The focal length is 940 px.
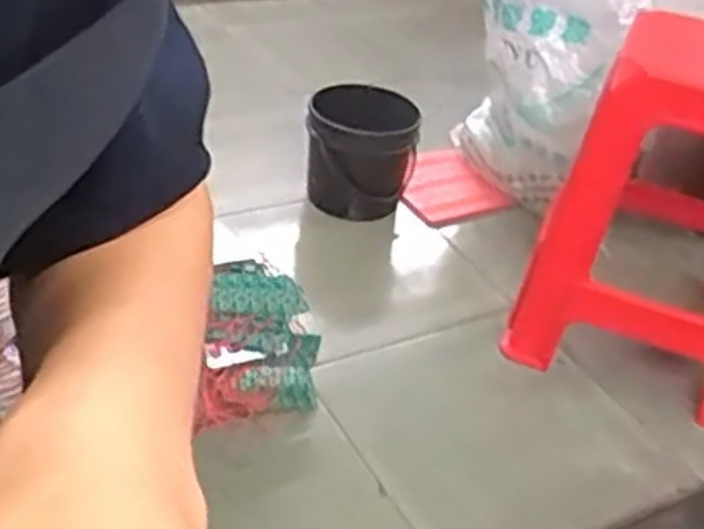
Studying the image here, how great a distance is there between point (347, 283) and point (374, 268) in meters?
0.055

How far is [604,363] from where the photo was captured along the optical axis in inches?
56.25

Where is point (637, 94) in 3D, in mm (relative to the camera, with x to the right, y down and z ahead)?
(391, -233, 1287)

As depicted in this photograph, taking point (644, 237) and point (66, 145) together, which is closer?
point (66, 145)

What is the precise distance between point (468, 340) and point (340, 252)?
12.40 inches

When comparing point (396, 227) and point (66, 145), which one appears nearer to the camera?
point (66, 145)

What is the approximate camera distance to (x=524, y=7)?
157.8 cm

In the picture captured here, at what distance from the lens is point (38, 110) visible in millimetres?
216

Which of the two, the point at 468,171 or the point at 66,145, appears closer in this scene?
the point at 66,145

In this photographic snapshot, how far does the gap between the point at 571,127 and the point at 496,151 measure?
20.2 cm

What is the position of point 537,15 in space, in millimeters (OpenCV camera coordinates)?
(314, -420, 1575)

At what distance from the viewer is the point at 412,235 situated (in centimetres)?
168.0

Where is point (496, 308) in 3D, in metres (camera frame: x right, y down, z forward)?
(0.225, 0.066, 1.491)

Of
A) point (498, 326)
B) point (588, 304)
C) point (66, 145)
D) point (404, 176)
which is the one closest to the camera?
point (66, 145)

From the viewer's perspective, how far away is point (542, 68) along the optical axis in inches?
62.09

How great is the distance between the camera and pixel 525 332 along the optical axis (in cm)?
140.4

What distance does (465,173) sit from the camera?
179.9 centimetres

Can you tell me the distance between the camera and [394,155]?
5.289 ft

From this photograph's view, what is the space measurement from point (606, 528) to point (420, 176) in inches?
31.09

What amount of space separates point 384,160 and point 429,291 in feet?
0.772

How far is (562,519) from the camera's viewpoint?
1.269 metres

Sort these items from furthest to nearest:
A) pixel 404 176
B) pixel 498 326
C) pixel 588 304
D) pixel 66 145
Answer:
pixel 404 176, pixel 498 326, pixel 588 304, pixel 66 145

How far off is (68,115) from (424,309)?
137.6 cm
